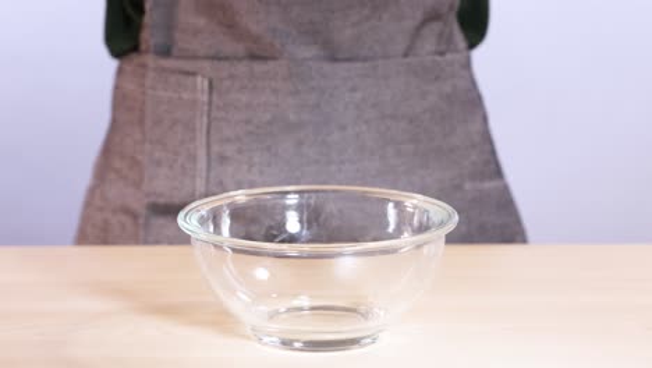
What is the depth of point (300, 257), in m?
0.576
